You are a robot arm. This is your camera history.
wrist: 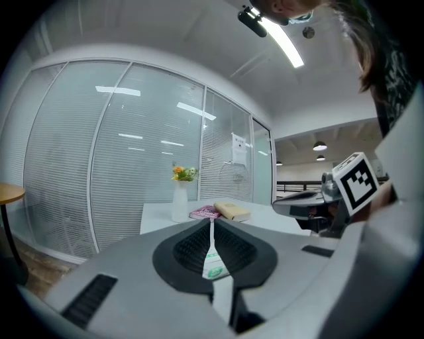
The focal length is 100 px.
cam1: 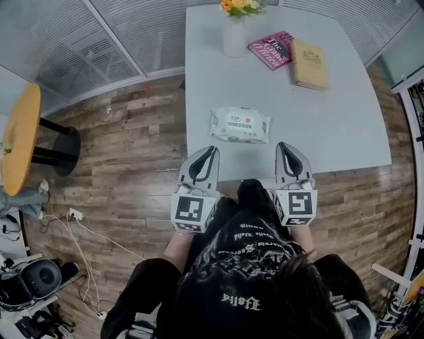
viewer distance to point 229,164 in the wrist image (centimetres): 143
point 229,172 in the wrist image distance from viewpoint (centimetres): 143
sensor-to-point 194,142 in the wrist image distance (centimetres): 114
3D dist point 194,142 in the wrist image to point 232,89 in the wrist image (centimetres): 155
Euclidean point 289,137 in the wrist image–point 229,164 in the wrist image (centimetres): 220
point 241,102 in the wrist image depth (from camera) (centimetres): 178
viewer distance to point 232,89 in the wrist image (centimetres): 167
